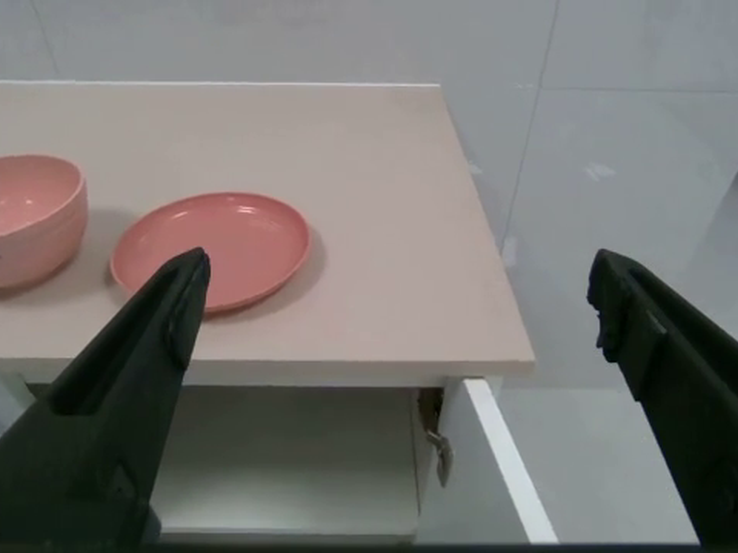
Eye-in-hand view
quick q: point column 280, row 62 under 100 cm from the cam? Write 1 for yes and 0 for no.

1

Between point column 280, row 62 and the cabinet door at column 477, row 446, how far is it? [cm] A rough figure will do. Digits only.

68

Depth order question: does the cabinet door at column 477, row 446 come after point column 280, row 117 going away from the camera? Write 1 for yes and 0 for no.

0

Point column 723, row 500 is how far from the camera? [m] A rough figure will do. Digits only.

0.08

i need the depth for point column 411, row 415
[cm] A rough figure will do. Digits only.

74

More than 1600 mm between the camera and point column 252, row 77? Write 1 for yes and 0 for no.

0

